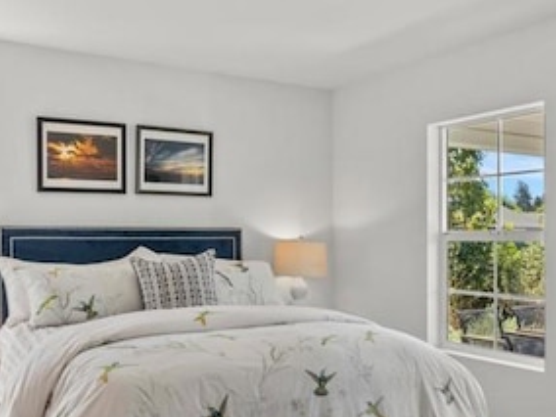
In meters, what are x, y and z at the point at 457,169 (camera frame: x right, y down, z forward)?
(1.17, -0.25, 4.46)

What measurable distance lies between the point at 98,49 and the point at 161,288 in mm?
1627

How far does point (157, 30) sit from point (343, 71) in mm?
1486

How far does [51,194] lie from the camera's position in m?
4.17

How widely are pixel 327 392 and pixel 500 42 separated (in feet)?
7.98

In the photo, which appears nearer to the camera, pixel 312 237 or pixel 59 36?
pixel 59 36

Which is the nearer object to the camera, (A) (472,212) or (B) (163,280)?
(B) (163,280)

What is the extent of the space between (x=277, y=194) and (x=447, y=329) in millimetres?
1586

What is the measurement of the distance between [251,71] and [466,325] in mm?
2274

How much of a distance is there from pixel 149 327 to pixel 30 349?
2.37 feet

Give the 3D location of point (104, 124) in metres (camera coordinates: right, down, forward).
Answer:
(-1.12, -0.54, 4.37)

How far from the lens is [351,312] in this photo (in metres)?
5.04

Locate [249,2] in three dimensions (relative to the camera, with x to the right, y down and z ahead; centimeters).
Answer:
(-15, -103, 349)

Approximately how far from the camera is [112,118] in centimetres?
442

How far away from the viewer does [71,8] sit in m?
3.53

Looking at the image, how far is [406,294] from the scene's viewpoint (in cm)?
457

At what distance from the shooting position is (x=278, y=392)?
2.54 metres

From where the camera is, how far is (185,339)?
8.96ft

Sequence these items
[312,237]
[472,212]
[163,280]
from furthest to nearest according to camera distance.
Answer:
[312,237] → [472,212] → [163,280]

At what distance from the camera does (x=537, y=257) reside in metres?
3.90

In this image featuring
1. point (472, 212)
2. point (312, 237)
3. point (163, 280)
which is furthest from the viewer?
point (312, 237)

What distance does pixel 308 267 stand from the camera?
474 cm
